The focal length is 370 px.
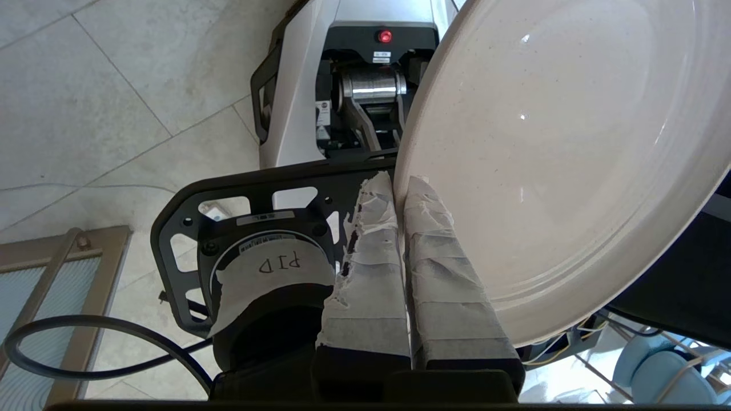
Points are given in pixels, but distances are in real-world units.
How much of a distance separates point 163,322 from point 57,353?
0.58 meters

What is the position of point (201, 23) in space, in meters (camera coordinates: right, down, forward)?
(-0.389, -0.439, 0.873)

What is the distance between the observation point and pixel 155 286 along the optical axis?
1.19 m

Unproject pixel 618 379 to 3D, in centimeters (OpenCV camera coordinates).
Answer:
(144.4, 98.2, 210.9)

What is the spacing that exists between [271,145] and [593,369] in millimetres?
2581

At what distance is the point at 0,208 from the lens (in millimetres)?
926

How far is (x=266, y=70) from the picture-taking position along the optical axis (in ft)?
2.53

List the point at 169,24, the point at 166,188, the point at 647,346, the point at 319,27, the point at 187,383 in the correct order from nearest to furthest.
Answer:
the point at 319,27 < the point at 169,24 < the point at 166,188 < the point at 187,383 < the point at 647,346

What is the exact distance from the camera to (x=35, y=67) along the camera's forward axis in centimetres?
80.7

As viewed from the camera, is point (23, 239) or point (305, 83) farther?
point (23, 239)

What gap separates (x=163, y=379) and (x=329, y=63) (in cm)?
130.7

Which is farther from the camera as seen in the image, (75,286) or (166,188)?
(166,188)

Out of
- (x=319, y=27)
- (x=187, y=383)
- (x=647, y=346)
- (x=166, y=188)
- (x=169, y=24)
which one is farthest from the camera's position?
(x=647, y=346)

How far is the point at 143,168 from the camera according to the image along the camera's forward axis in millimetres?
994

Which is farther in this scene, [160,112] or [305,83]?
[160,112]

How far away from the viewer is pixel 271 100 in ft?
2.62

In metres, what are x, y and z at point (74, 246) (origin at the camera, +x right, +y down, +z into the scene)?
(-0.745, 0.095, 0.939)

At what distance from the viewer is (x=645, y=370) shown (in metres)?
1.93

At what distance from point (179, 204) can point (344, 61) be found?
66.8cm

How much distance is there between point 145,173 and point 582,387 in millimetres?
3325

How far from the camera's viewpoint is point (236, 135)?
1.04m

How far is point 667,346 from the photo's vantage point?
1862 millimetres

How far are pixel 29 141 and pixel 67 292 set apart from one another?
0.37 m
